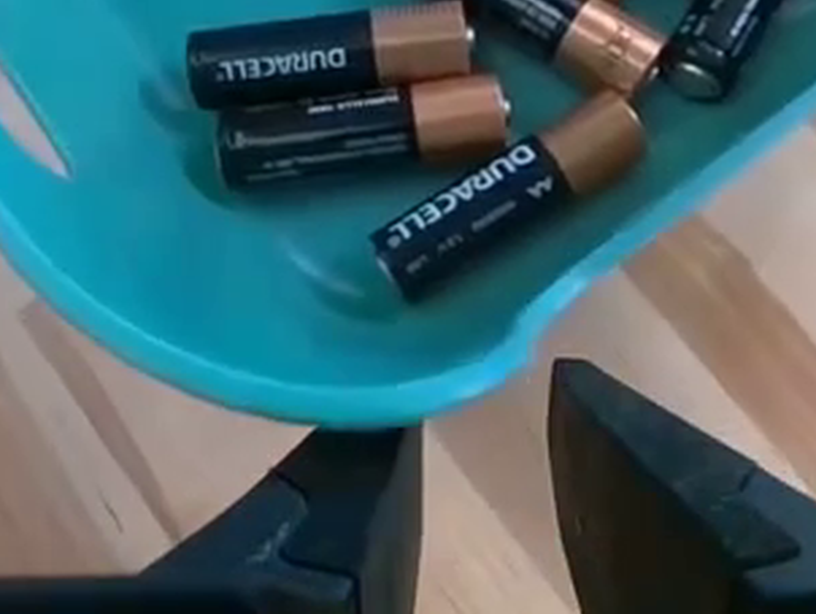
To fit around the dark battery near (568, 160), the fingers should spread 13 mm.
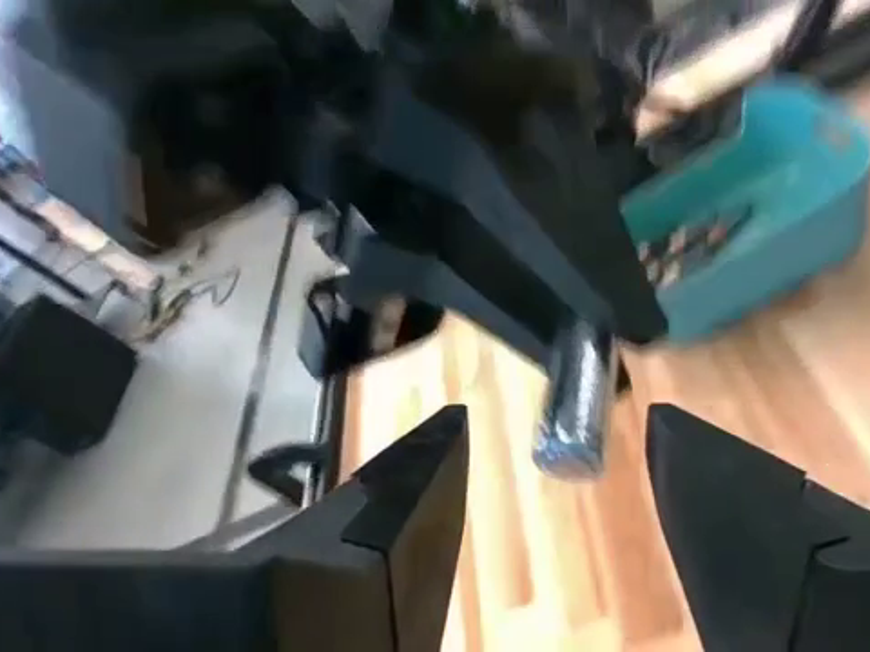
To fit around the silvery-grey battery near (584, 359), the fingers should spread 13 mm.
